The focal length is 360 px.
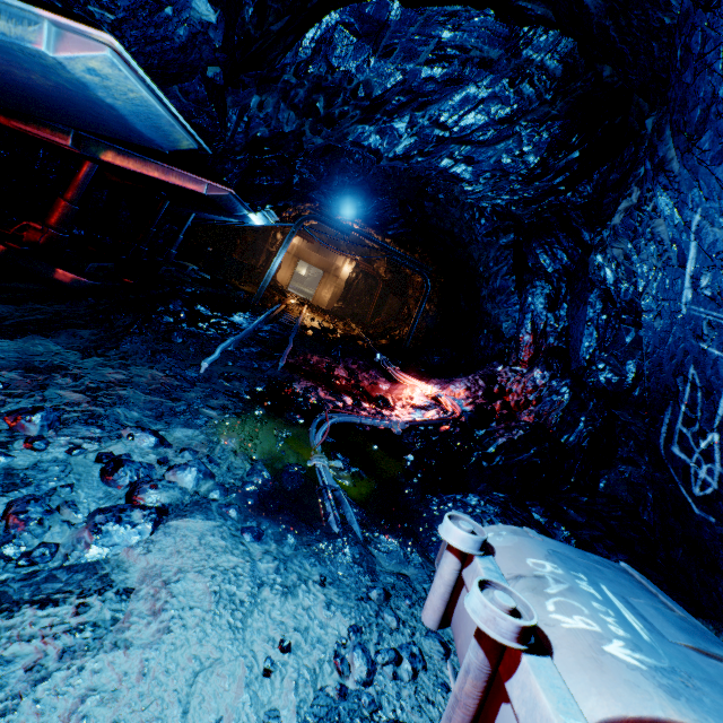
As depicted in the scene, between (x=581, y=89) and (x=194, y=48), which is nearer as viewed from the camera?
(x=194, y=48)

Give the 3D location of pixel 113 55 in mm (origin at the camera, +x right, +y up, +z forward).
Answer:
(-1432, 1765, 2088)

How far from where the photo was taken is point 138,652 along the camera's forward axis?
4.47 ft

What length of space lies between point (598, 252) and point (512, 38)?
84.2 inches

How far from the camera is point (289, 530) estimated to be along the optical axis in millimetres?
2475

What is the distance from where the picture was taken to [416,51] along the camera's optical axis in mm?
3410

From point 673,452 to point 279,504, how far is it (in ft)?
9.77

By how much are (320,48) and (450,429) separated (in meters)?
4.82

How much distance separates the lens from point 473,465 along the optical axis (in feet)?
15.4

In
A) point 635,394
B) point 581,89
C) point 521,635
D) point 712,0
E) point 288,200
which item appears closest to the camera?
point 521,635

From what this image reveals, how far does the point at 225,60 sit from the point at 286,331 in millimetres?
6421

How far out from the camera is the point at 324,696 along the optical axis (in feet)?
4.96

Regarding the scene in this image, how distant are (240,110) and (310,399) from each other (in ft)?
12.2

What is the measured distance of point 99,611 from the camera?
4.78 feet

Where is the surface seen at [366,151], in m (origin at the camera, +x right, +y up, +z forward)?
(0.06, 2.42, 4.17)

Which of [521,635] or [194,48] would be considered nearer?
[521,635]

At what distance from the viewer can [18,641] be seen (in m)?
1.26

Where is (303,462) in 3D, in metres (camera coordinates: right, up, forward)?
(-0.58, -1.00, 3.58)

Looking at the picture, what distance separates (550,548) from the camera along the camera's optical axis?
228cm

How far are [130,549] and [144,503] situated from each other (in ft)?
0.96

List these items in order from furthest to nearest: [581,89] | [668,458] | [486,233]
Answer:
[486,233], [581,89], [668,458]

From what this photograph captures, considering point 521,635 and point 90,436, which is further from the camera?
point 90,436

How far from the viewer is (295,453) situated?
368 centimetres
